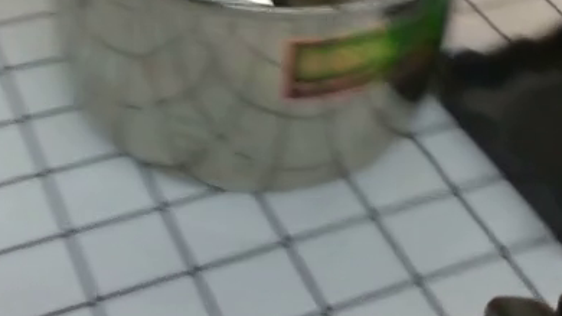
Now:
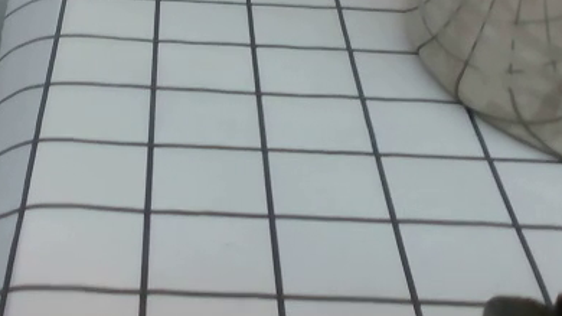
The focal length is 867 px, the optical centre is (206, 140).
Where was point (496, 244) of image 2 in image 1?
[175, 296]
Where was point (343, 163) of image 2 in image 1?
[32, 255]
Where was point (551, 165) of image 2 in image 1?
[208, 197]
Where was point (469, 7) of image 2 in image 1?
[104, 81]
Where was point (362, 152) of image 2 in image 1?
[47, 236]
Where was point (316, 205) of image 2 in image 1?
[15, 311]
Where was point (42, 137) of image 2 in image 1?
out of view
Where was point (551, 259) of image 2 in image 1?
[220, 295]
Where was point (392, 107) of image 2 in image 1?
[67, 175]
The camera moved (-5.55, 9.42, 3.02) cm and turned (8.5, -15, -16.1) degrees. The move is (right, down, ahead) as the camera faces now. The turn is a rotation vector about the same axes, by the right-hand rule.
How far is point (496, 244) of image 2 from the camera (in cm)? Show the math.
Match in image 1: (175, 296)
Lens distortion: small
With the camera's turn undone = (175, 296) rotated by (-8.5, 15, 16.1) degrees = (342, 454)
Disparity in y = 454 − 244 = 210 px
Pixels from centre = 454 − 140 = 314 px
Depth = (focal length × move down − pixels from centre × move ahead) / disparity = (867 × 9.42 − 314 × 3.02) / 210 = (8167.14 − 948.28) / 210 = 7218.86 / 210 = 34.4 cm
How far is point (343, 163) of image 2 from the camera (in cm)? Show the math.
Match in image 1: (32, 255)
Lens distortion: small
With the camera's turn undone = (32, 255) rotated by (-8.5, 15, 16.1) degrees = (214, 362)
Disparity in y = 362 − 163 = 199 px
Pixels from centre = 362 − 140 = 222 px
Depth = (focal length × move down − pixels from centre × move ahead) / disparity = (867 × 9.42 − 222 × 3.02) / 199 = (8167.14 − 670.44) / 199 = 7496.7 / 199 = 37.7 cm
